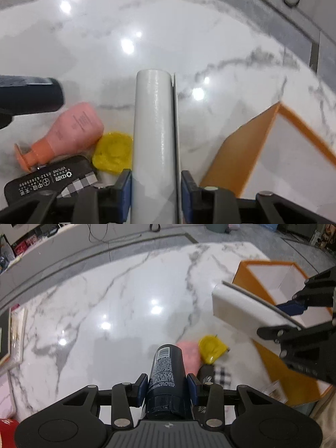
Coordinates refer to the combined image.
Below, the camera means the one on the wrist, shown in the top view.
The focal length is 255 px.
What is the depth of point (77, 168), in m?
0.258
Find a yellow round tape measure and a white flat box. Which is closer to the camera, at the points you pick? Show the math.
Yellow round tape measure: pixel (114, 151), depth: about 27.8 cm
White flat box: pixel (156, 132), depth: about 13.9 cm
Depths: 13.9 < 27.8
Closer: white flat box
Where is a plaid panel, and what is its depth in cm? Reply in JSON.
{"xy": [53, 181], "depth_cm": 24.5}
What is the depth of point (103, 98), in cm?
32.2
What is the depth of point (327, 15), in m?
1.239
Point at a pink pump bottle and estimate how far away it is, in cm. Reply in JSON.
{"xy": [70, 134], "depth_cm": 25.1}
